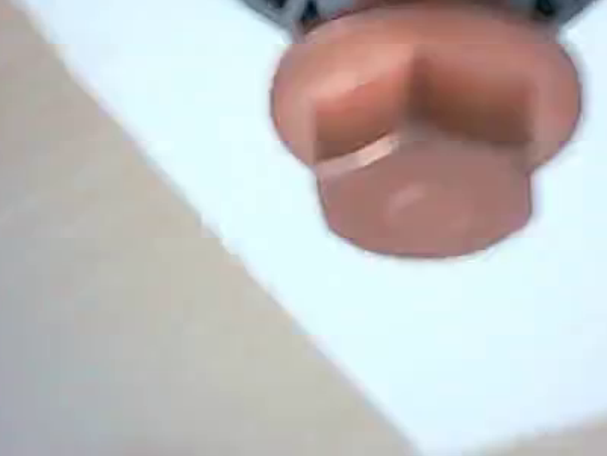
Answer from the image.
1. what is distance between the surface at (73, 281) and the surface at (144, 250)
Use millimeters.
29
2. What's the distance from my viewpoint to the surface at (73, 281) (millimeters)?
259
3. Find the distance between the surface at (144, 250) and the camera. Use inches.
10
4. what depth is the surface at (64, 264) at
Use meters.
0.26
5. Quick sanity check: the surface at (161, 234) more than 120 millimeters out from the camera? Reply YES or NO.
YES
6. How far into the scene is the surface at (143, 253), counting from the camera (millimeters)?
265
